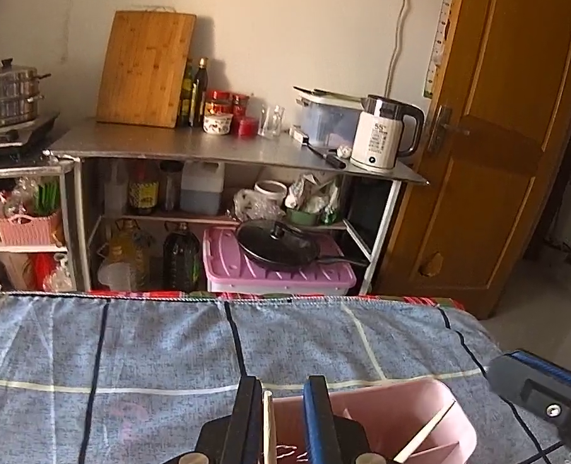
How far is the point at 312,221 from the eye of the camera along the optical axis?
1556 mm

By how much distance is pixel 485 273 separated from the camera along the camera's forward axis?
5.625ft

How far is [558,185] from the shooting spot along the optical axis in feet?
8.750

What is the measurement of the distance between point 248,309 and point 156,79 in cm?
111.3

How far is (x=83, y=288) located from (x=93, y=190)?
33.7 centimetres

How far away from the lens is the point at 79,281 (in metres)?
1.164

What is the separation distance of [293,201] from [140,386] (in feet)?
3.996

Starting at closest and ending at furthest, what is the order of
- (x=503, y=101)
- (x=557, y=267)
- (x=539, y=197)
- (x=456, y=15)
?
(x=456, y=15) → (x=503, y=101) → (x=539, y=197) → (x=557, y=267)

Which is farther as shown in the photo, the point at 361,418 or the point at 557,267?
the point at 557,267

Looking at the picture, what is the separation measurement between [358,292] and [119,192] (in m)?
0.980

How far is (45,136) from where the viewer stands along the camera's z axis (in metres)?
1.164

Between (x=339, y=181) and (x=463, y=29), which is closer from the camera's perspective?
(x=463, y=29)

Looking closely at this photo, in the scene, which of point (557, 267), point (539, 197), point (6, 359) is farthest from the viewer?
point (557, 267)

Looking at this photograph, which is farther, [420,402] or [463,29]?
[463,29]

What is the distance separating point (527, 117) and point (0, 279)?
223.9cm

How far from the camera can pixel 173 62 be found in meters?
1.282

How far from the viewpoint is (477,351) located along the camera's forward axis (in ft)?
1.648

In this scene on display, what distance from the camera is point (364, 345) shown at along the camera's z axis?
1.579 feet

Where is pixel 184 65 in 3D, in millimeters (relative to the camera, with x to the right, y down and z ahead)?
(-362, -615, 1295)

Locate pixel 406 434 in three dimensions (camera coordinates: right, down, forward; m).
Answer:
(0.093, 0.150, 0.254)

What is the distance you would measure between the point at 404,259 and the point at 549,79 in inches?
40.99

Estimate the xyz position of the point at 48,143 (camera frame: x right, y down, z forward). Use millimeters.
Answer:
(-786, -323, 1105)

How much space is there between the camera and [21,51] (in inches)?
44.86
